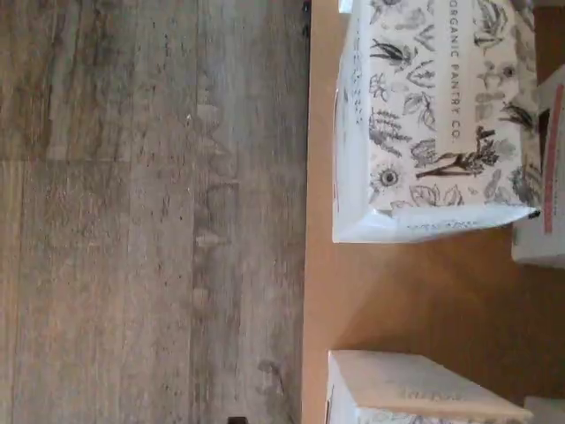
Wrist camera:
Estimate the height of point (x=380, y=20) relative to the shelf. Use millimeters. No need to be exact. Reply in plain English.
Its height is 182 millimeters.

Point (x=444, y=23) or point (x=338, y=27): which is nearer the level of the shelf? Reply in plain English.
It's point (x=338, y=27).

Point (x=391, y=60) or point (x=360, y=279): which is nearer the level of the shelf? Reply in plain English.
It's point (x=360, y=279).

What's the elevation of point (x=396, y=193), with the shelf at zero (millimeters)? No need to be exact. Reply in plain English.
It's 185 millimeters up.

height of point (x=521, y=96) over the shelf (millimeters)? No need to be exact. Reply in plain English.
It's 187 millimeters up.

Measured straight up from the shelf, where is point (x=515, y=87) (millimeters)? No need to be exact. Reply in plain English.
Its height is 187 millimeters.

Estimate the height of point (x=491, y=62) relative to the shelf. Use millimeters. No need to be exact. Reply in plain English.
Its height is 187 millimeters.

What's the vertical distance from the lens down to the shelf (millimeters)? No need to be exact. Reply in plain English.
The camera is at 380 millimeters.

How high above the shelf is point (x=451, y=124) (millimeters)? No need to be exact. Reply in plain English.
Its height is 187 millimeters.

